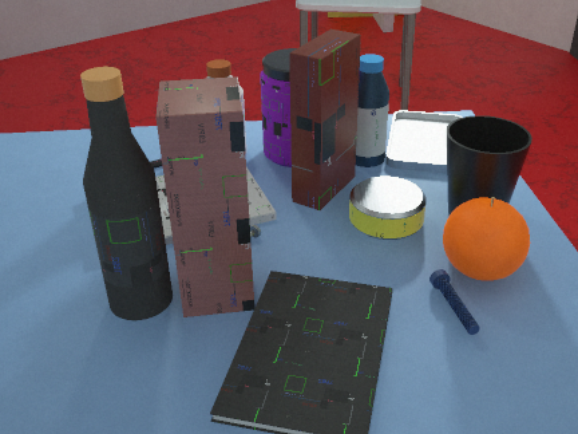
**Question:** Which of these is closer to the viewer: the book at (308,360) or point (486,141)? Tell me briefly.
**Answer:** The book at (308,360), by the look of it.

**Question:** distance from the book at (308,360) to point (486,141)? Tell me briefly.
**Answer:** ~0.346 meters

**Question:** Point (260,328) closer than the box at (324,115)?
**Answer:** Yep.

**Question:** How far is the bolt at (454,300) from where the picture was taken? Tell me briefly.
**Answer:** Somewhere near 0.609 meters.

**Question:** Could you estimate how far point (462,98) is from the camera? Answer in a sentence.
**Answer:** I'd say 2.667 meters.

**Question:** What's the 3D distance the bolt at (454,300) to the box at (324,115)? Tell me briefly.
**Answer:** roughly 0.237 meters

**Question:** Report the depth value at point (182,208). Answer in a sentence.
**Answer:** It's about 0.550 meters away.

**Question:** What distance separates point (97,231) from the camera? Answer in a sentence.
**Answer:** Point (97,231) sits about 0.569 meters away.

